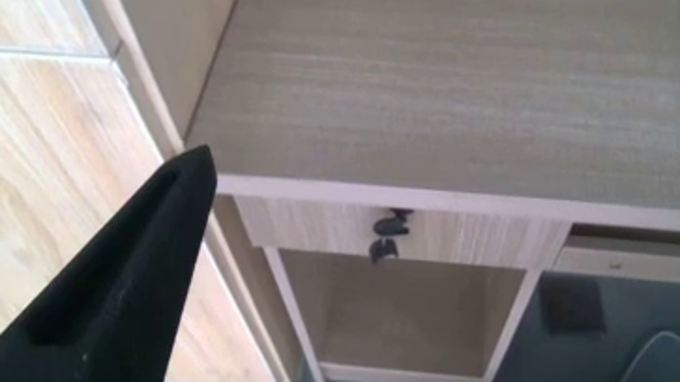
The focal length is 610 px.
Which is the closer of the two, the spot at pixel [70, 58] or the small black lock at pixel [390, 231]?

The spot at pixel [70, 58]

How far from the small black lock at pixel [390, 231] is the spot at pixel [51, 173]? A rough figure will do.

About 27 cm

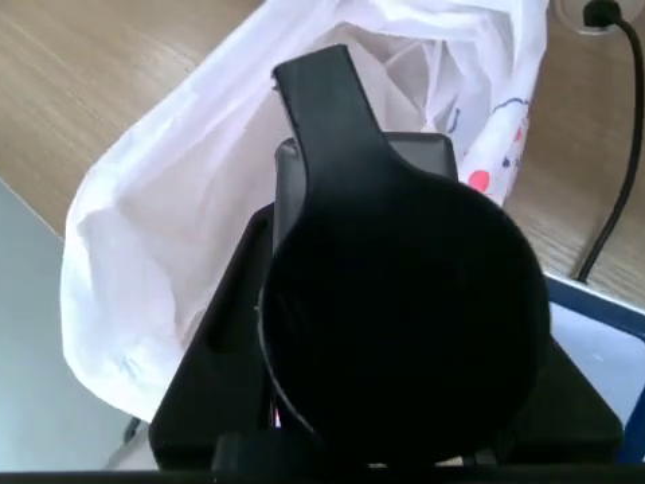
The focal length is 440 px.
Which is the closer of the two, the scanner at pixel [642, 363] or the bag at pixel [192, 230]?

The scanner

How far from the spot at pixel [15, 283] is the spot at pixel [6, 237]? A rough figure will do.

About 16 cm

